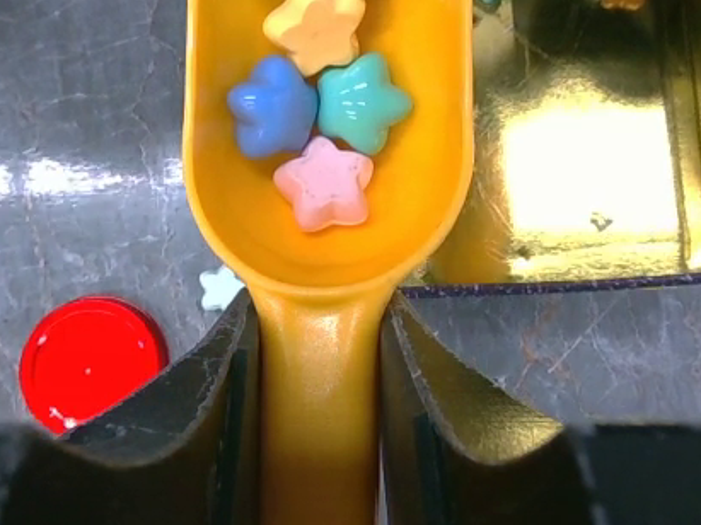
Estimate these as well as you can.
estimated 3D distance, the surface at [417, 495] to the surface at [495, 53] = 28.3 centimeters
depth reading for the surface at [236, 259] = 12.5 centimeters
closer: the surface at [495, 53] or the surface at [417, 495] = the surface at [417, 495]
the surface at [377, 91] distance from the surface at [283, 193] = 3.0 centimeters
direct distance the surface at [191, 362]–the surface at [236, 259] = 2.6 centimeters
nearer of the surface at [283, 193] and the surface at [191, 362] = the surface at [191, 362]
